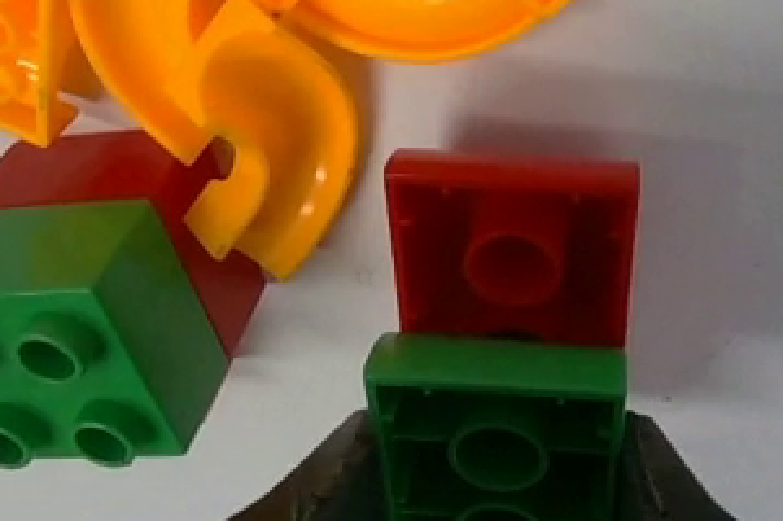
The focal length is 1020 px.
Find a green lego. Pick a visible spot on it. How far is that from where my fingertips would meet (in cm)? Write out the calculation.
Where the fingertips would meet: at (502, 435), depth ≈ 14.9 cm
Green lego: at (55, 320), depth ≈ 12.6 cm
Forward = object depth - fingertip depth = 12.6 - 14.9 = -2.3 cm
Right of the fingertips ≈ -5.5 cm
Down from the fingertips ≈ -1.7 cm
Total distance = √(forward² + right² + down²) = √((-2.3)² + (-5.5)² + (-1.7)²) = 6.2 cm
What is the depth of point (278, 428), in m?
0.196
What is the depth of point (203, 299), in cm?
14.7
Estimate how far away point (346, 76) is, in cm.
14.1
